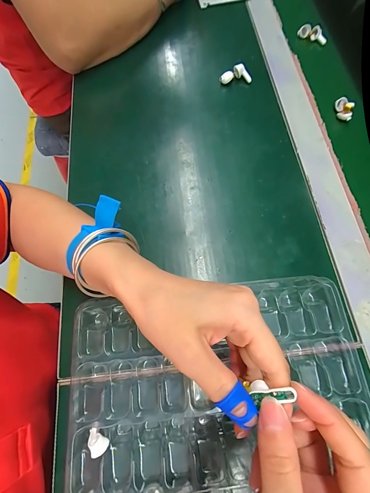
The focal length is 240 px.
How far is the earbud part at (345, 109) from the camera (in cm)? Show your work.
Opposite edges: (344, 96), (344, 121)
Actual span: about 3.5 cm
Span in the image = 121 - 96 = 25 px
Depth = focal length * actual span / span in the image = 240 * 3.5 / 25 = 33.6 cm
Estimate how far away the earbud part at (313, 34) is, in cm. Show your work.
Opposite edges: (297, 31), (326, 41)
Actual span: about 5.1 cm
Span in the image = sqrt((326 - 297)^2 + (41 - 31)^2) = 31 px
Depth = focal length * actual span / span in the image = 240 * 5.1 / 31 = 39.5 cm
